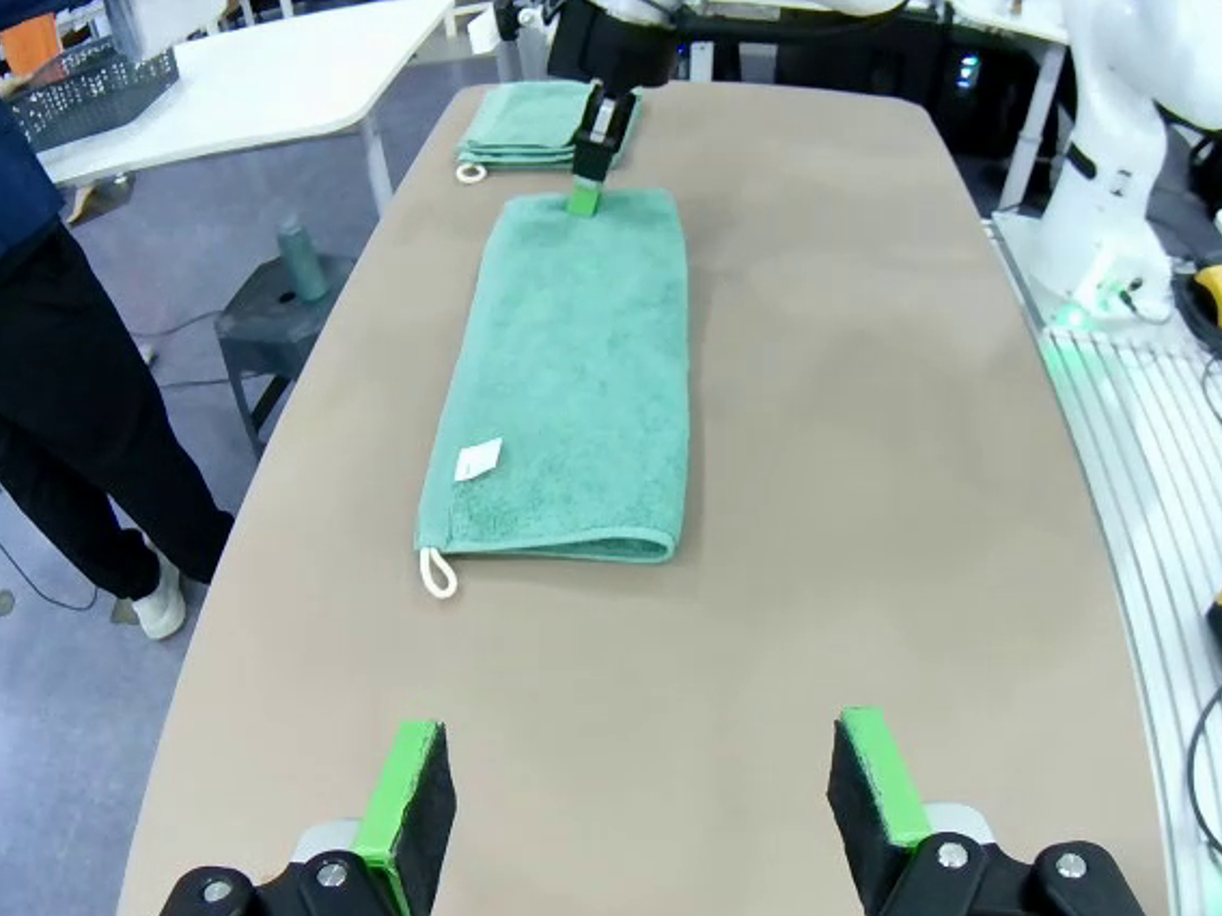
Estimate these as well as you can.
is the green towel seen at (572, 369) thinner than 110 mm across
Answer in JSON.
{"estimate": false}
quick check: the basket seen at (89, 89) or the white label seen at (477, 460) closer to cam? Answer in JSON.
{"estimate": "white label"}
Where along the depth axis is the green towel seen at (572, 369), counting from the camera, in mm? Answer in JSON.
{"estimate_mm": 565}
